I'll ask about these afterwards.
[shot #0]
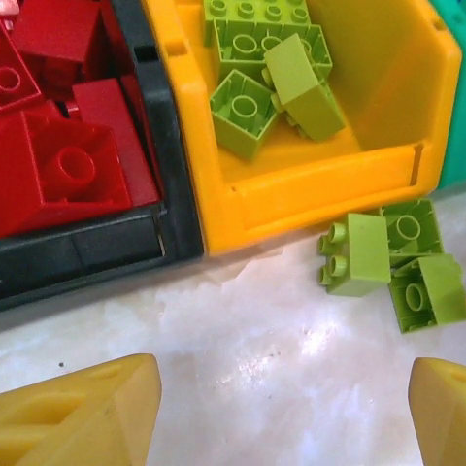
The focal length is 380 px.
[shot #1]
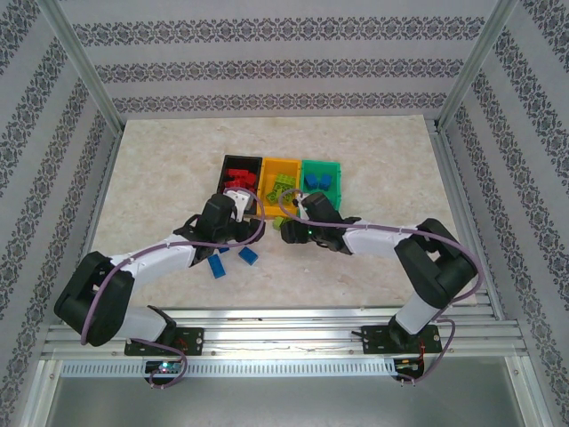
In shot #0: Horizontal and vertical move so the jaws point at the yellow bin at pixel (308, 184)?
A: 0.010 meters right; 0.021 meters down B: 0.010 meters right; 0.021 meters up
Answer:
B
